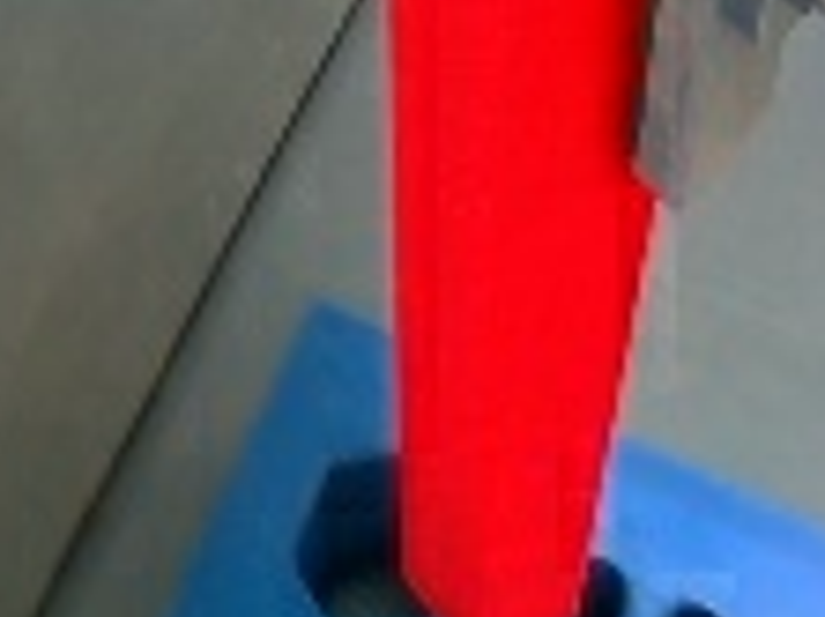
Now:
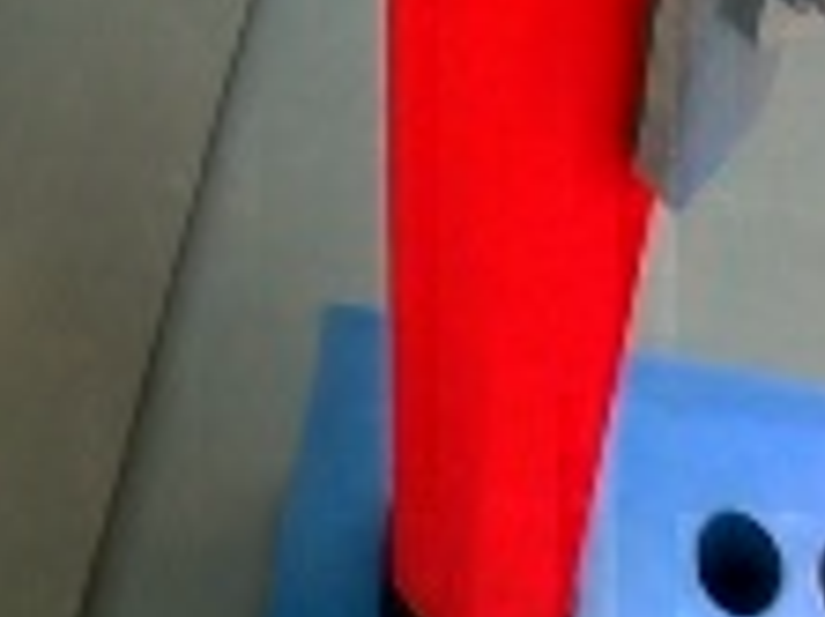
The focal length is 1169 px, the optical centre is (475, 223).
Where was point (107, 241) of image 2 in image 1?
[175, 207]
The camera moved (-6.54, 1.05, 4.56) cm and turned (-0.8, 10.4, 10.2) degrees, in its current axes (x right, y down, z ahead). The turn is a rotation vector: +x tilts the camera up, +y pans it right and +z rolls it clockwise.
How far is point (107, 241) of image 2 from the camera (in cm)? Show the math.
Match in image 1: (175, 207)
Lens distortion: small
With the camera's turn undone = (175, 207) rotated by (0.8, -10.4, -10.2) degrees = (-63, 266)
Parallax in x = -63 - 107 = -170 px
Pixels from centre = -63 - 475 = -538 px
Depth = (focal length * move right - pixels from centre * move ahead) / parallax = (1169 * (-6.54) - (-538) * 4.56) / (-170) = (-7645.26 - (-2453.28)) / (-170) = -5191.98 / (-170) = 30.5 cm
